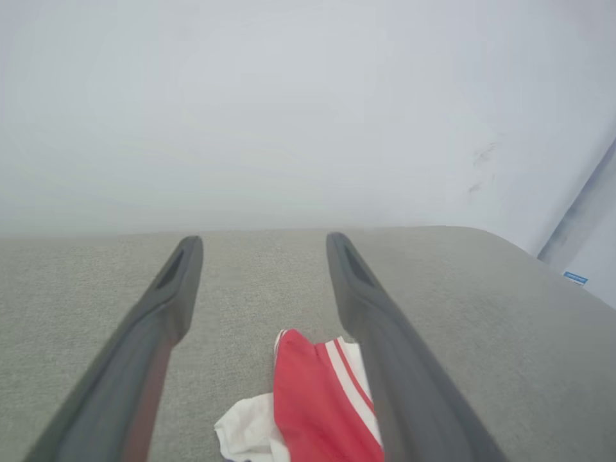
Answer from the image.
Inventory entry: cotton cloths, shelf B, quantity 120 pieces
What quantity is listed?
120 pieces
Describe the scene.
A red and white cloth item lies on a wide grey surface, with two dark gripper fingers reaching in from the bottom of the view. Behind the surface is a plain pale wall, and a small blue and white item is visible at the right.
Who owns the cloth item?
Can't tell from the photo.
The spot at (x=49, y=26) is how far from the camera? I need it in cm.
36.8cm
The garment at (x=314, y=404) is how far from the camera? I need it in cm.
22.5cm
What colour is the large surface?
The large surface is grey.
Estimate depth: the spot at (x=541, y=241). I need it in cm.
114.5cm
